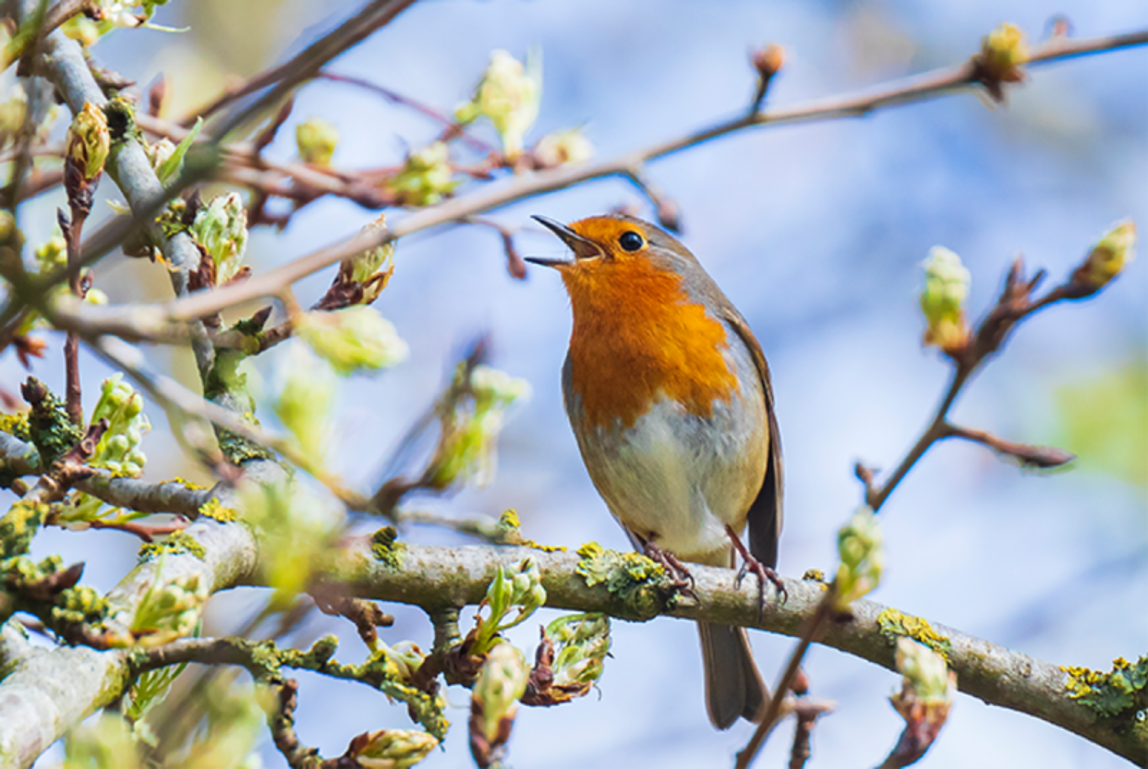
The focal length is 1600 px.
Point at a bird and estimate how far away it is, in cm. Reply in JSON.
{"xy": [673, 421], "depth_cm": 38.5}
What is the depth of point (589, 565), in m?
0.28
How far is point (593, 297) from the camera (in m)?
0.40
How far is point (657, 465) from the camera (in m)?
0.39
